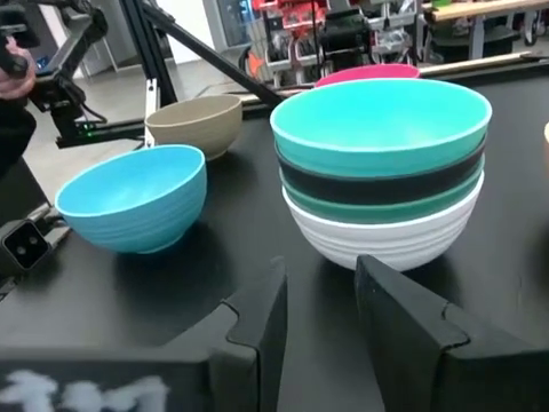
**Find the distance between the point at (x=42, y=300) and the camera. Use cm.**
32.3 cm.

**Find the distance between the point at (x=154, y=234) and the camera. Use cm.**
32.1 cm.

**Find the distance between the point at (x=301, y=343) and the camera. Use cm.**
23.2 cm.

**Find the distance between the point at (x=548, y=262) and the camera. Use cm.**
23.9 cm.

